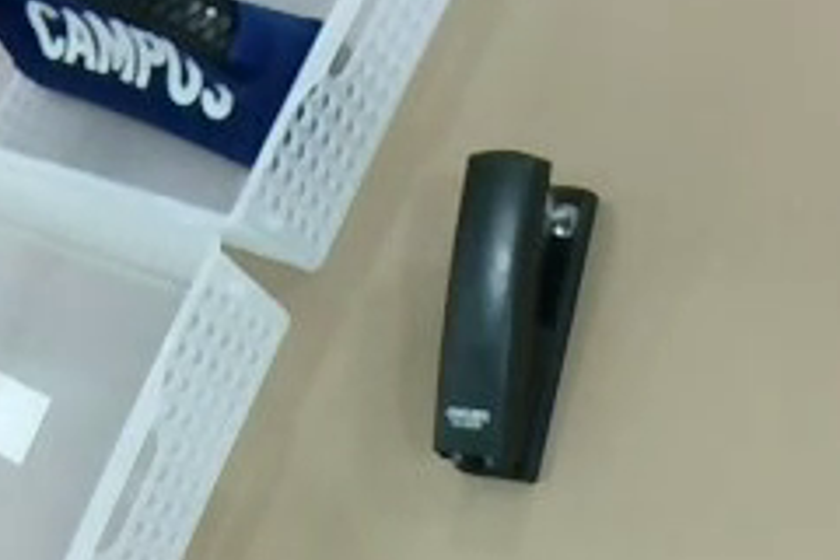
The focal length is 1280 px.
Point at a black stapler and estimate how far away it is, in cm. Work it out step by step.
Pixel: (526, 232)
Endpoints: (476, 470), (538, 158)
Span in the image = √((538 − 476)² + (470 − 158)²) = 318 px
Real span ≈ 11.4 cm
Distance = focal length × real span ÷ span in the image = 1280 × 11.4 ÷ 318 = 45.9 cm
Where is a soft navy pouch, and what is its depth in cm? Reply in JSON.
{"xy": [201, 61], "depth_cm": 52.5}
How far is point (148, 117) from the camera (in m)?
0.61
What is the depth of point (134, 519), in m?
0.49
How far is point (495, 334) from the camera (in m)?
0.45
